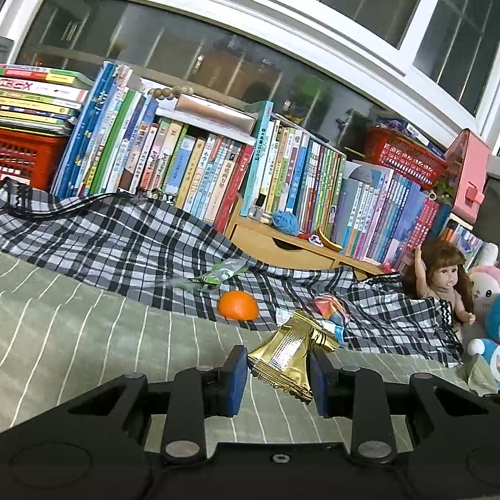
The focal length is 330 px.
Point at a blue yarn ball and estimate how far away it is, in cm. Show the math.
Location: (283, 221)
Endpoints: (271, 218), (298, 226)
Apparent span = √((298 − 271)² + (226 − 218)²) = 28 px
True span ≈ 5.9 cm
Depth = focal length × true span ÷ apparent span = 330 × 5.9 ÷ 28 = 69.5 cm
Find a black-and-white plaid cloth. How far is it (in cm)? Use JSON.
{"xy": [88, 235], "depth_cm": 47.6}
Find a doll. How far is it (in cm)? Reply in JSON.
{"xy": [439, 276], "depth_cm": 69.2}
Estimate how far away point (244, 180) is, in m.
0.651
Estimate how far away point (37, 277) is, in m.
0.303
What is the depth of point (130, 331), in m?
0.304
